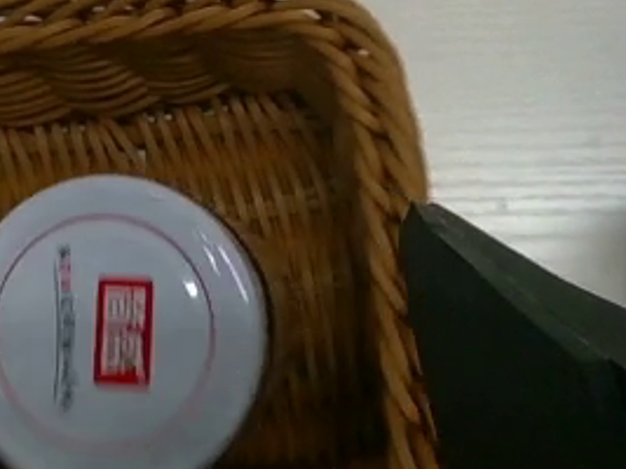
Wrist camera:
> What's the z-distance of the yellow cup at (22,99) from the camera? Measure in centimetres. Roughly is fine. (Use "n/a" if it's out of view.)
n/a
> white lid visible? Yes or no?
Yes.
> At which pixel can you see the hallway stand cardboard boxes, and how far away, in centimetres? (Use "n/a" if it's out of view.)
n/a
